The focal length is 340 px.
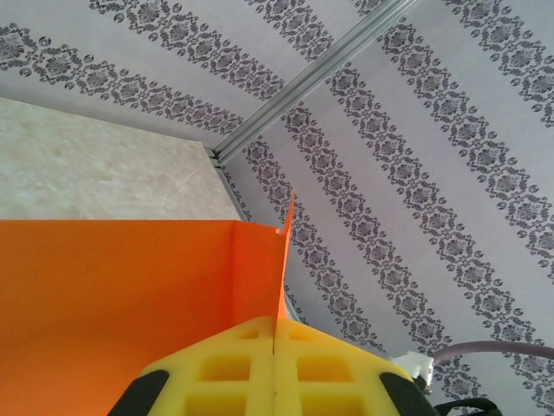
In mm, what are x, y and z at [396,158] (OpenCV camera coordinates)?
(262, -110, 709)

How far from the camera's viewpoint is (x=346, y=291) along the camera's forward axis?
761mm

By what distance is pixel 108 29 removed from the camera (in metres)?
0.452

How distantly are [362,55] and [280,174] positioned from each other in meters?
0.320

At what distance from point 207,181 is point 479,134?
547 mm

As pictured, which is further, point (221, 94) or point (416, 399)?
point (221, 94)

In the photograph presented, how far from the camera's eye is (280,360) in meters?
0.068

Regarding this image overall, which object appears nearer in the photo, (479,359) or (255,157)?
(479,359)

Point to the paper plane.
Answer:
(112, 295)

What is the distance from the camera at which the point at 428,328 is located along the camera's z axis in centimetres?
68.4

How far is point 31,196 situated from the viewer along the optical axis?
0.408 m

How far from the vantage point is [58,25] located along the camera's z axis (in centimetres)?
41.7

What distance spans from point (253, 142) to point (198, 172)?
7.51 inches

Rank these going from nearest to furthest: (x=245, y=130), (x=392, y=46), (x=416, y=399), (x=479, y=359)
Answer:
(x=416, y=399) < (x=479, y=359) < (x=392, y=46) < (x=245, y=130)

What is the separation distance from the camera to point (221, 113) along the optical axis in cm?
75.9

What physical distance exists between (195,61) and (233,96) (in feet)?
0.487

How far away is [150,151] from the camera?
63.7cm

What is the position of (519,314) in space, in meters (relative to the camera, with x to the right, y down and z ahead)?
(0.450, 0.187, 0.610)
